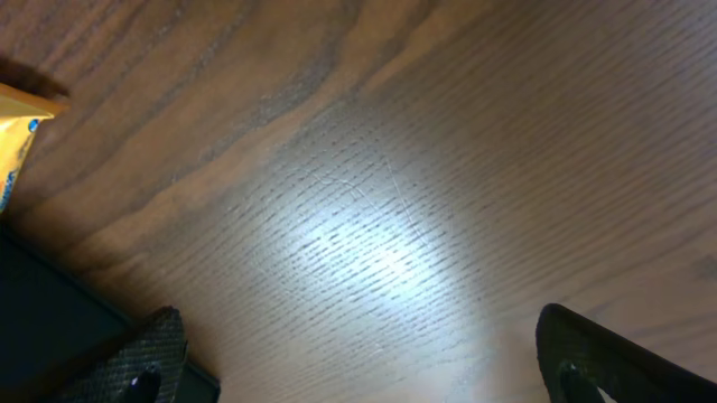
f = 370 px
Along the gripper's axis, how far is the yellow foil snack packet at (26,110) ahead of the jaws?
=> 69 mm
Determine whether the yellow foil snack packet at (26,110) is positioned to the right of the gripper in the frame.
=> no
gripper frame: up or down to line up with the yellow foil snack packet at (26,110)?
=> up
